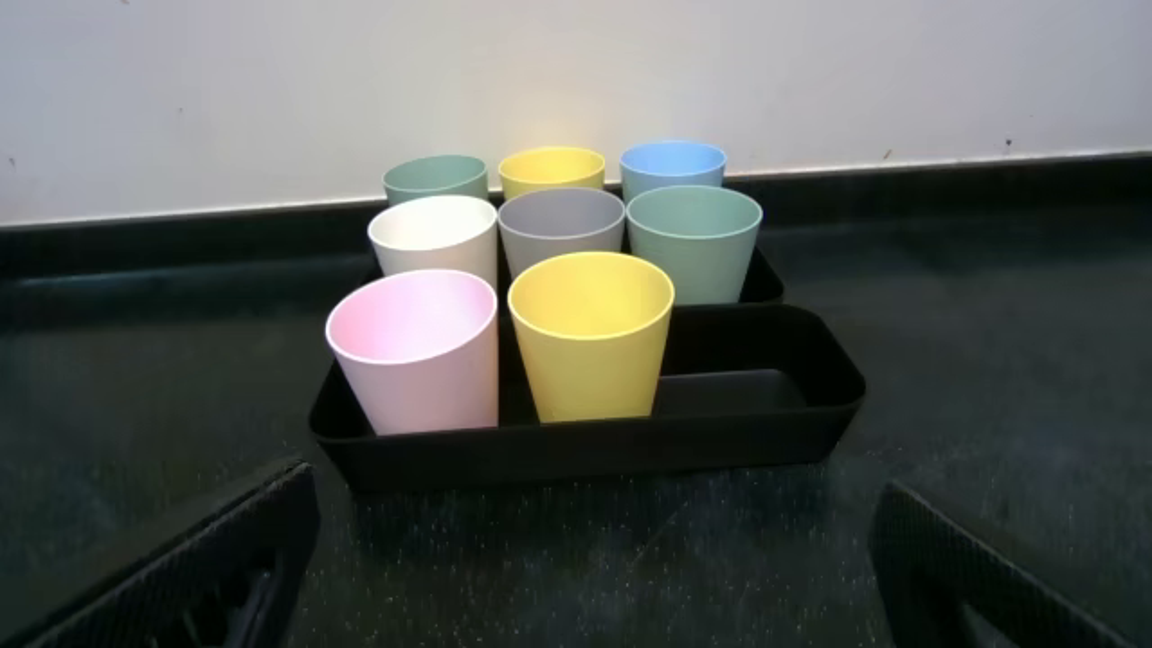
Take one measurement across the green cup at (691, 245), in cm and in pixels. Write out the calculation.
True size ≈ 7.4 cm
Edge pixels: (630, 245), (753, 245)
Size in pixels = 753 - 630 = 123 px
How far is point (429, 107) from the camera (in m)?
0.499
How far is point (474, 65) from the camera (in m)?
0.482
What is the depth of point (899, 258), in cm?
49.9
